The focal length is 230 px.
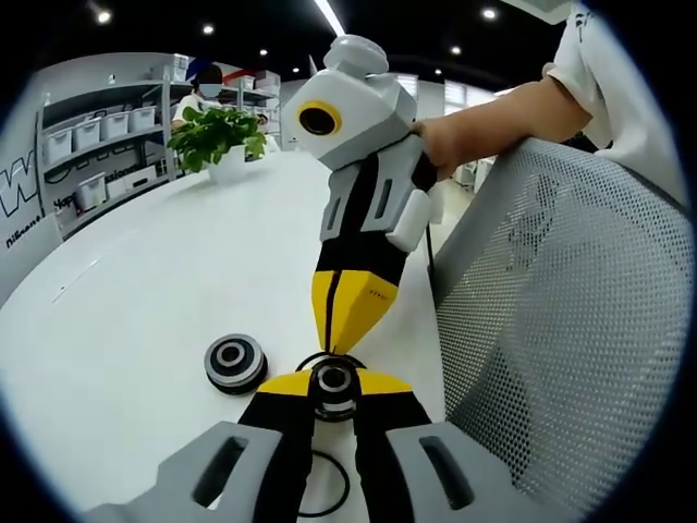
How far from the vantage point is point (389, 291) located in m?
0.12

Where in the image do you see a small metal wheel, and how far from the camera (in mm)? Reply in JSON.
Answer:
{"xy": [334, 390], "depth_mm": 115}

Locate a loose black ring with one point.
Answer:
[328, 494]

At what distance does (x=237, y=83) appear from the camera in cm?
243.3

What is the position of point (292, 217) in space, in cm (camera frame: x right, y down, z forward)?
(-8.6, -8.2, 38.0)

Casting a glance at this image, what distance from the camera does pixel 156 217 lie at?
1.442 ft

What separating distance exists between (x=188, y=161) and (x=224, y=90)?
295.7 cm

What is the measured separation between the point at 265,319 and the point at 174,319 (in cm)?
9.5

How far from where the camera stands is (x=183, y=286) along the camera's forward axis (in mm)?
215

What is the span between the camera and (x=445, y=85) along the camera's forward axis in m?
3.88

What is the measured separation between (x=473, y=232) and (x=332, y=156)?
0.532 feet

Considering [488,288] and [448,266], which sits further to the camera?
[448,266]

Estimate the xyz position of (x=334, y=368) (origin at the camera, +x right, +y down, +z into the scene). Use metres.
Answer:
(-0.005, 0.061, 0.127)

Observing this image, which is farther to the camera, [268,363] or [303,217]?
[303,217]

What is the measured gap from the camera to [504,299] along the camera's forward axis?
147mm

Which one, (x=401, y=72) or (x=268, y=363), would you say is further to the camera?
(x=401, y=72)

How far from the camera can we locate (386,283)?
4.53 inches

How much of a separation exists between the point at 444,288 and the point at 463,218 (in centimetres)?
8.4

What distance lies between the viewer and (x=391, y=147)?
12.7cm

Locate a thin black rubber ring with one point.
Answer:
(307,361)
